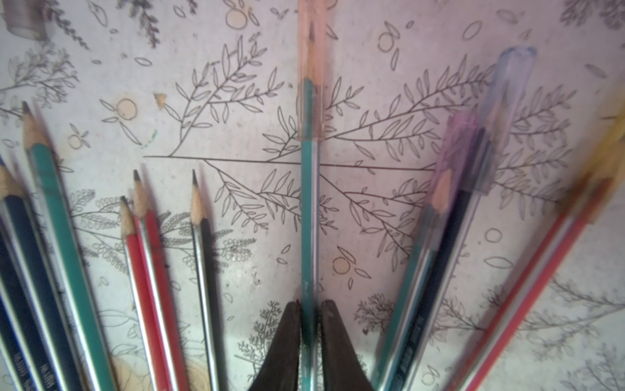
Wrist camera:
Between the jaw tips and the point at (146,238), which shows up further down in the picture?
the jaw tips
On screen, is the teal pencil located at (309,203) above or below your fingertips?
above
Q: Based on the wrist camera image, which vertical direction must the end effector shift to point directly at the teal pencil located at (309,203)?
up
